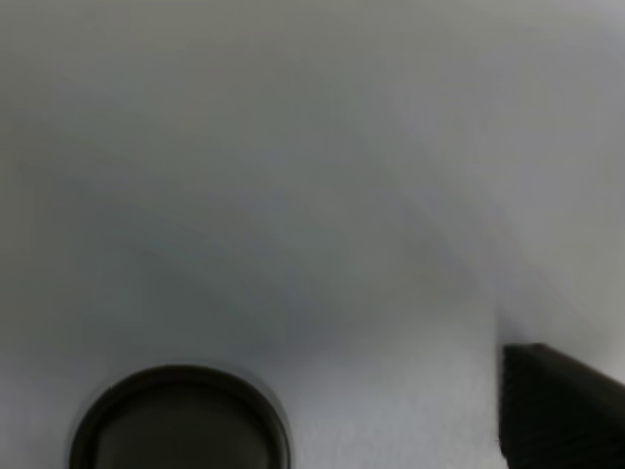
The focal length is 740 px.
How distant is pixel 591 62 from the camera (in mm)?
134

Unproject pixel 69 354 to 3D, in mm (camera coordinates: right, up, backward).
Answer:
(-45, -22, -136)

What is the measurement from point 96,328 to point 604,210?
9.6 centimetres

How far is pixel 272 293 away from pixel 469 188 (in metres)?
0.041

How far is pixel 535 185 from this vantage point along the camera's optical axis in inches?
5.39

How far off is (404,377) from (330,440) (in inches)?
0.74

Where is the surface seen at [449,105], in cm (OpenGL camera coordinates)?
(2.4, 2.3, -13.4)

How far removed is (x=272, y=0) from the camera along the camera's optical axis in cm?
12.8

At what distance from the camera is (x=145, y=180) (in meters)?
0.132

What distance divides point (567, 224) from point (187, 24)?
0.077m

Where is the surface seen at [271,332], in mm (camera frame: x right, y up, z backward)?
(-8, -18, -138)

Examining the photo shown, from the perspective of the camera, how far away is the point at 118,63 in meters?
0.128

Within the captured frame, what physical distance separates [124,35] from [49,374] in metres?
0.063

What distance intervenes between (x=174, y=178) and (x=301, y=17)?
0.117ft

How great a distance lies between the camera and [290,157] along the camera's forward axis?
0.133 meters

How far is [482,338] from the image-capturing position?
0.463 ft

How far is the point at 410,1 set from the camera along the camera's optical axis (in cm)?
13.0

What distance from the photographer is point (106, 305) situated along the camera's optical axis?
0.135 metres
